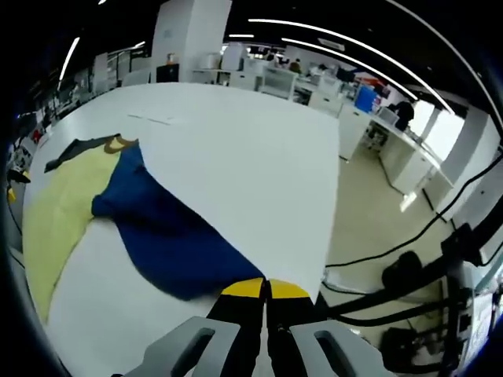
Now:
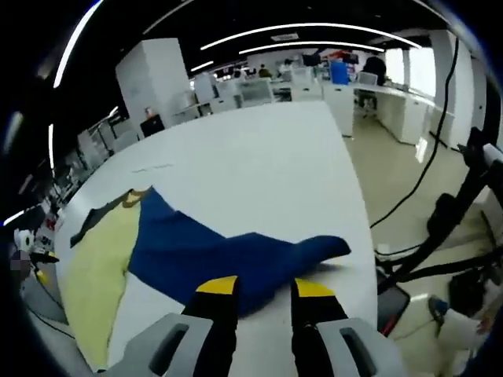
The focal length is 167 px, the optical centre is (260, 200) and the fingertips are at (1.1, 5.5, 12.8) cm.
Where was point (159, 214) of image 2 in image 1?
[134, 173]
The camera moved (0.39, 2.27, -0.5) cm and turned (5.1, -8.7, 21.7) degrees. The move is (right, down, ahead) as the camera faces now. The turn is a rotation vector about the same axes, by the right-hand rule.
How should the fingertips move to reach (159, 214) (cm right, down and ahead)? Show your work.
Match in image 1: (134, 173)
Lens distortion: too large to triangulate
Estimated depth ~ 26.0 cm
Right of the camera ~ -18.0 cm
Down from the camera ~ 2.5 cm
Offset = (right, down, depth) - fingertips = (-18.0, 2.5, 26.0) - (1.1, 5.5, 12.8) = (-19.1, -3.0, 13.2) cm
Would the fingertips close on that exact spot? no
